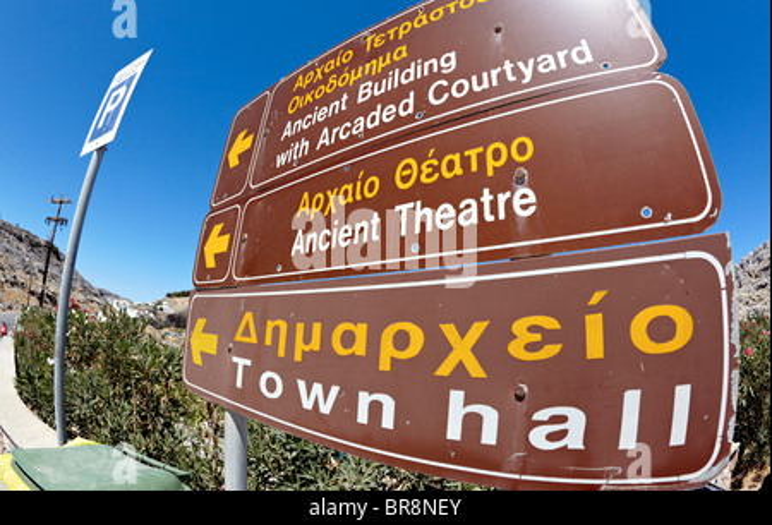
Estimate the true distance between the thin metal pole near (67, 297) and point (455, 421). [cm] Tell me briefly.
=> roughly 307 centimeters
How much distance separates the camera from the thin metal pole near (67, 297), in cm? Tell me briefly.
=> Roughly 317 centimeters.
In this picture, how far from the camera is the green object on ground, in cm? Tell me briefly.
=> I'd estimate 225 centimeters.
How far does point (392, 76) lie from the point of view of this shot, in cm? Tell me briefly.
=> About 214 centimeters from the camera.
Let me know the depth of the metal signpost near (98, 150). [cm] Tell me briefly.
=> Somewhere near 313 centimeters.
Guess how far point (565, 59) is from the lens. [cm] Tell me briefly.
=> It's 170 centimeters away.
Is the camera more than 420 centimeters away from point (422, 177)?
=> no
